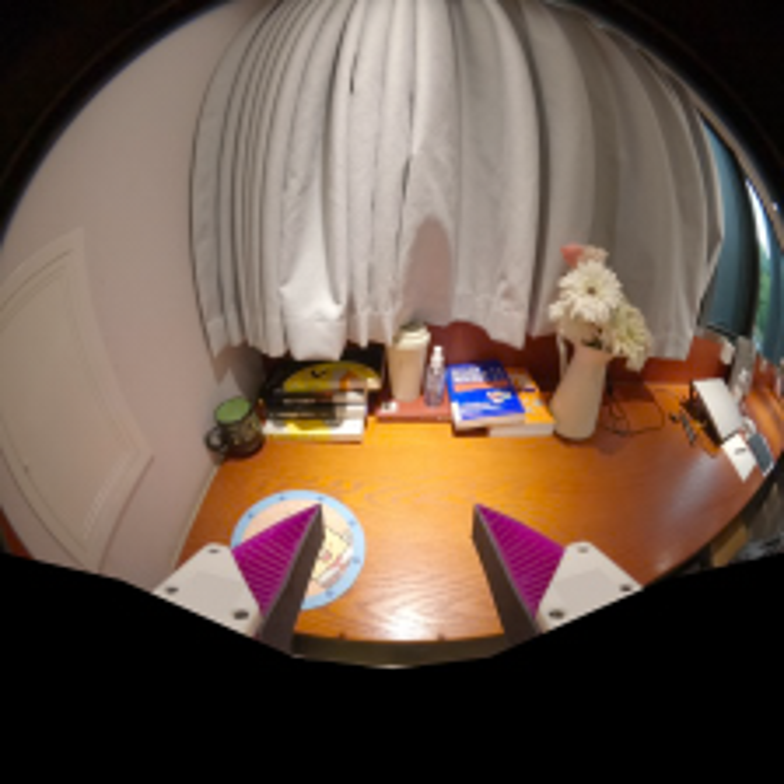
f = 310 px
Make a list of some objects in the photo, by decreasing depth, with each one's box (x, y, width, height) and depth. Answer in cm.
- blue book: [444, 360, 81, 70]; 63.5 cm
- black book: [259, 388, 109, 18]; 62.5 cm
- yellow book: [262, 420, 102, 21]; 60.9 cm
- clear spray bottle: [424, 346, 20, 60]; 60.3 cm
- black cable: [598, 385, 67, 53]; 59.9 cm
- beige tumbler: [388, 322, 42, 80]; 59.7 cm
- yellow book: [486, 368, 67, 70]; 58.7 cm
- white flower vase: [550, 343, 62, 98]; 55.0 cm
- dark green mug: [203, 396, 59, 62]; 52.2 cm
- white flower: [550, 304, 48, 42]; 46.3 cm
- round blue placemat: [231, 490, 133, 119]; 43.5 cm
- white flower: [606, 301, 45, 70]; 40.3 cm
- white flower: [556, 259, 67, 67]; 40.0 cm

